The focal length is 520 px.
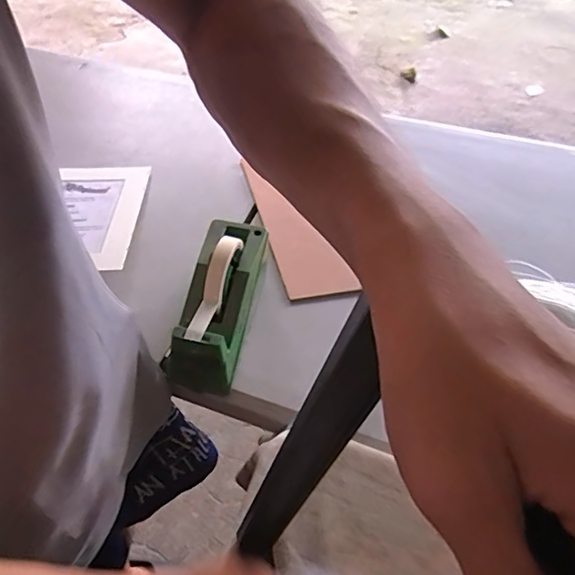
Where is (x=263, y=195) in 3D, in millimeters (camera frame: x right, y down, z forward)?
(-44, -150, 866)

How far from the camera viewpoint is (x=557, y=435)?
128 mm

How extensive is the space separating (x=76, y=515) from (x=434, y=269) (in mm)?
420

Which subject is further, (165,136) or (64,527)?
(165,136)

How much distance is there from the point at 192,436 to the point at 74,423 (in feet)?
0.98

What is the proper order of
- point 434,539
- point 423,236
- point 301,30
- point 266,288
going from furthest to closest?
point 266,288
point 434,539
point 301,30
point 423,236

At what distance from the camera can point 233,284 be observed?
61.2 cm

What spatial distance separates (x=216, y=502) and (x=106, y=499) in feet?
2.67

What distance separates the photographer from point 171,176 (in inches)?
37.21

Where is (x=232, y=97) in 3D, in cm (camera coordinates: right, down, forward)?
(-3.0, -9.7, 26.9)

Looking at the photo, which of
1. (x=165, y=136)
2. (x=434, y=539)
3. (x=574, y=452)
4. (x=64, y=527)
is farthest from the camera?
(x=165, y=136)

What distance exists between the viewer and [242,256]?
2.065 feet

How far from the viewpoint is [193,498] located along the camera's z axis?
4.048 feet

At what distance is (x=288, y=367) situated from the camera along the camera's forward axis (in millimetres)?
639

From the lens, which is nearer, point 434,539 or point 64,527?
point 64,527

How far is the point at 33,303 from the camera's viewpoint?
29.2cm

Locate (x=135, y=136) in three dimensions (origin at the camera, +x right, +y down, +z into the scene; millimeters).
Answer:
(-308, -301, 1013)

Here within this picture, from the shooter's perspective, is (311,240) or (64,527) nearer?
(64,527)

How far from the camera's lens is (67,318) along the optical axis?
0.32 meters

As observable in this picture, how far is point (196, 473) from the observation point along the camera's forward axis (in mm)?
722

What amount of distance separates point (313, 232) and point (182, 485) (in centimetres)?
43.0

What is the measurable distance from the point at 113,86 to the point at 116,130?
0.613ft

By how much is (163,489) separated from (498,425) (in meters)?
0.65
